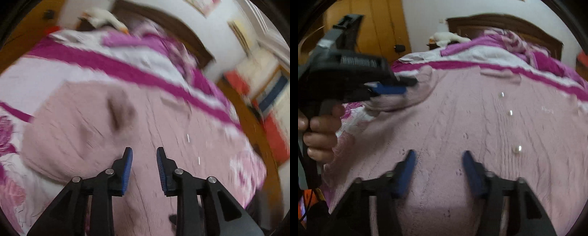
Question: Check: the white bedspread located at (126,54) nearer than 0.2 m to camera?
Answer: no

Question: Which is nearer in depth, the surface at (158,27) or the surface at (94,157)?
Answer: the surface at (94,157)

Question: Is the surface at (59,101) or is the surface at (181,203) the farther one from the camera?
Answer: the surface at (59,101)

